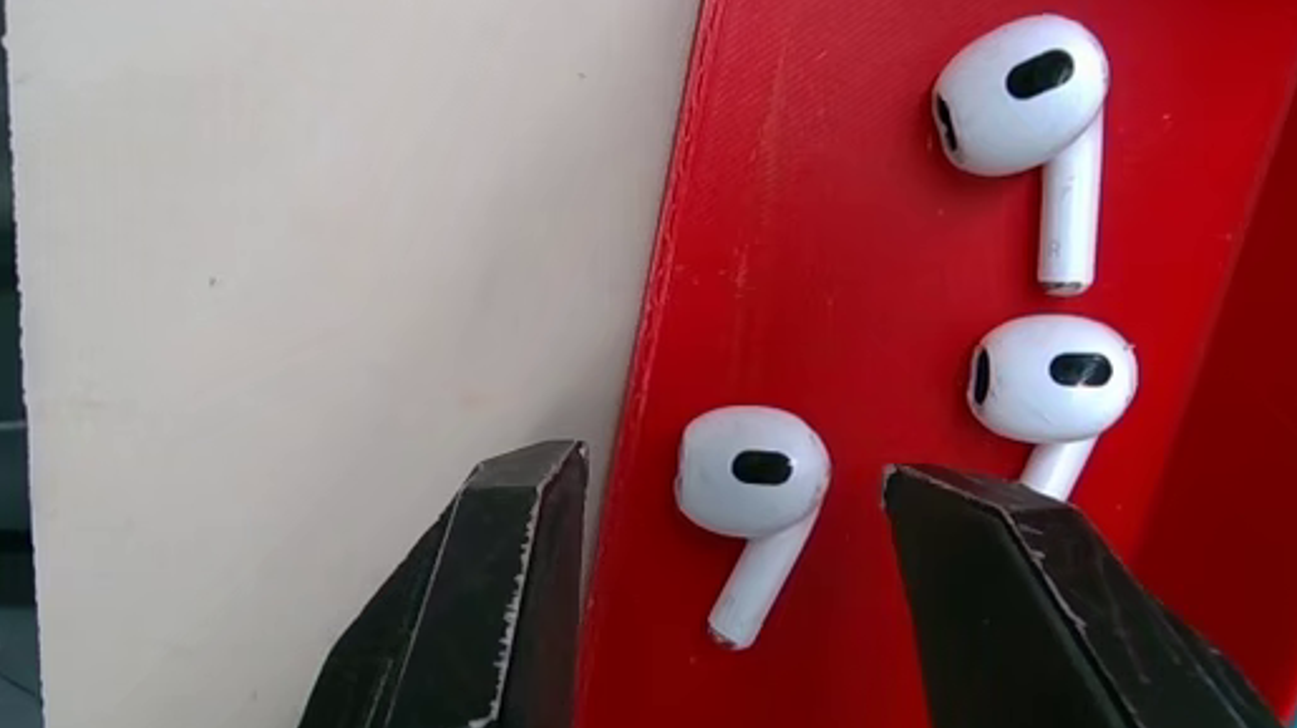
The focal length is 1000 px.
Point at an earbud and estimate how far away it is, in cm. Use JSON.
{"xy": [756, 467], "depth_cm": 10.6}
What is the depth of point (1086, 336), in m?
0.11
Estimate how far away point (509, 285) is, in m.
0.11
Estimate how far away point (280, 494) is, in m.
0.12
